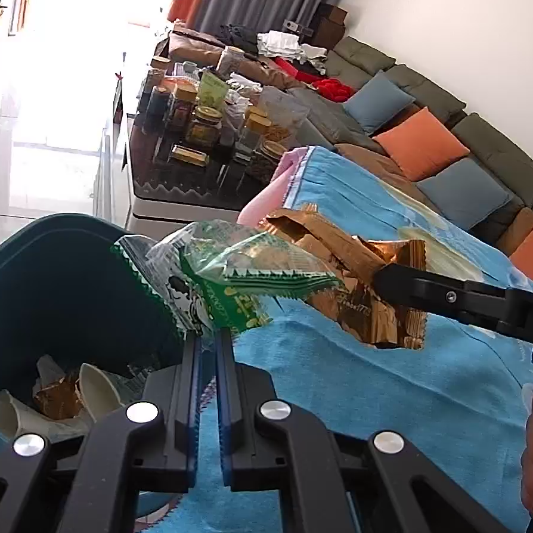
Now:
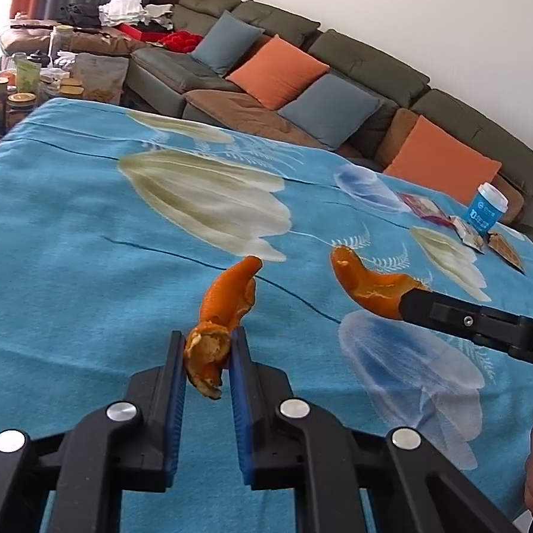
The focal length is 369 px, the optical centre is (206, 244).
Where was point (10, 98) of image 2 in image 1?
[197, 108]
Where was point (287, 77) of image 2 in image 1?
[430, 152]
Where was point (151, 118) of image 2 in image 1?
[392, 190]
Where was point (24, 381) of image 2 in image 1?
[407, 396]
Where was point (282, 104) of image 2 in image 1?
[421, 177]
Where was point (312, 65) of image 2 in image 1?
[454, 145]
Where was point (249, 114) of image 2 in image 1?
[393, 180]
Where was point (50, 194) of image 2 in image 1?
hidden
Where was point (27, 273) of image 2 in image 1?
hidden
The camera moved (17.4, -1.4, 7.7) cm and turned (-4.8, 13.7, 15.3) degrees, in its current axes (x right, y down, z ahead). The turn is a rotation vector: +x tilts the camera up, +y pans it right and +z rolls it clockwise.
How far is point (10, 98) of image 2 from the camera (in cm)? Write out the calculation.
Same point in image 1: (197, 108)
Lens distortion: too large to triangulate
Estimated depth ≈ 86.6 cm
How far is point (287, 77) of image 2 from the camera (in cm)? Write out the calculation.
Same point in image 1: (430, 152)
Lens distortion: too large to triangulate
Estimated depth ≈ 172.8 cm
